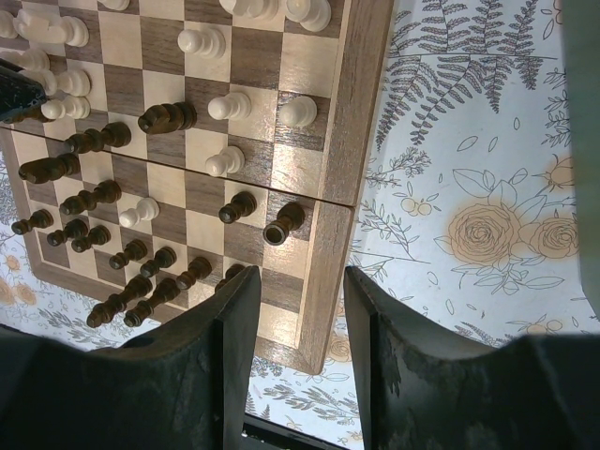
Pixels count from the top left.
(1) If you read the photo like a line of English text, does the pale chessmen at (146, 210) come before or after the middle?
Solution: before
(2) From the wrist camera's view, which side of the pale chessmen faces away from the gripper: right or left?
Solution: left
